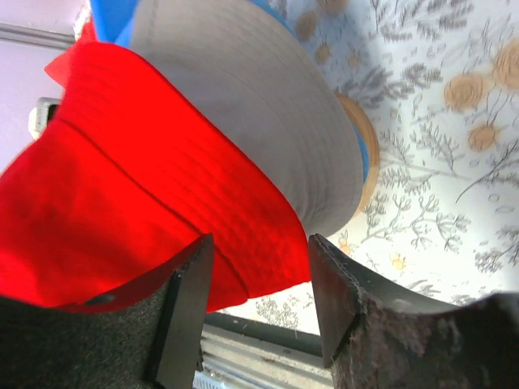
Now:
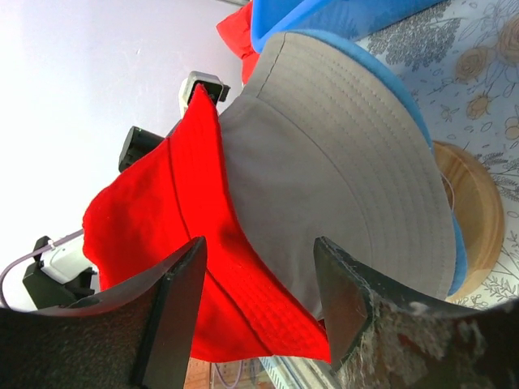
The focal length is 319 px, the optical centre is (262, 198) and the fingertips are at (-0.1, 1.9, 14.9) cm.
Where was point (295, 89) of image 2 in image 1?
[183, 28]
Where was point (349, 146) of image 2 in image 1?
[249, 63]
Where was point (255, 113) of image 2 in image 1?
[154, 58]
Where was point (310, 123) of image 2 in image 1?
[208, 53]
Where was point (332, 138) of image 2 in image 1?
[232, 61]
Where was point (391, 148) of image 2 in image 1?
[282, 60]
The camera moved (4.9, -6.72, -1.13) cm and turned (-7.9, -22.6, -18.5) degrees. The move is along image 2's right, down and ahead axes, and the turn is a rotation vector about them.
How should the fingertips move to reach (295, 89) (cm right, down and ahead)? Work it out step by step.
Same point in image 1: (183, 28)
Lens distortion: small
Corrected for the turn = (183, 28) rotated by (7.9, 22.6, 18.5) degrees = (380, -34)
Shift in y = -34 - 89 = -123 px
Pixels from centre = -34 - 198 = -232 px
Depth = (focal length · move down - pixels from centre · move ahead) / shift = (319 · (-6.72) - (-232) · (-1.13)) / (-123) = (-2143.68 - 262.16) / (-123) = -2405.84 / (-123) = 19.6 cm
Right of the camera = (x - centre x) · depth / focal length = (295 - 262) · 19.6 / 319 = 2.0 cm
Down from the camera = (y - centre y) · depth / focal length = (89 - 198) · 19.6 / 319 = -6.7 cm
From the fingertips = (right, down, depth) - fingertips = (2.0, -6.7, 19.6) - (-0.1, 1.9, 14.9) = (2.1, -8.6, 4.7) cm
If I closed now, would that point be between the fingertips? no
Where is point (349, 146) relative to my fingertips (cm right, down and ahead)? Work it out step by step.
Same point in image 1: (249, 63)
Lens distortion: small
Corrected for the turn = (249, 63) rotated by (7.9, 22.6, 18.5) degrees = (443, 17)
Shift in y = 17 - 146 = -129 px
Pixels from centre = 17 - 198 = -181 px
Depth = (focal length · move down - pixels from centre · move ahead) / shift = (319 · (-6.72) - (-181) · (-1.13)) / (-129) = (-2143.68 - 204.53) / (-129) = -2348.21 / (-129) = 18.2 cm
Right of the camera = (x - centre x) · depth / focal length = (349 - 262) · 18.2 / 319 = 5.0 cm
Down from the camera = (y - centre y) · depth / focal length = (146 - 198) · 18.2 / 319 = -3.0 cm
From the fingertips = (right, down, depth) - fingertips = (5.0, -3.0, 18.2) - (-0.1, 1.9, 14.9) = (5.1, -4.9, 3.3) cm
If I closed now, would that point be between the fingertips? no
